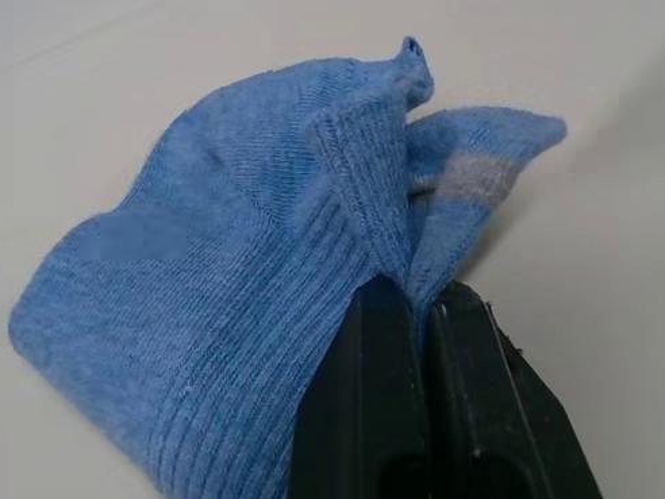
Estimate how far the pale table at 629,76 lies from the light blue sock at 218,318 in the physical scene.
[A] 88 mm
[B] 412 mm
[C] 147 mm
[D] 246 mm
C
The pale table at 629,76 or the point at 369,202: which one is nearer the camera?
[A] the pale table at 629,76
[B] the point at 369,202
B
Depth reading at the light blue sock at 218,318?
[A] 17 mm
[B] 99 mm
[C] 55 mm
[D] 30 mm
B
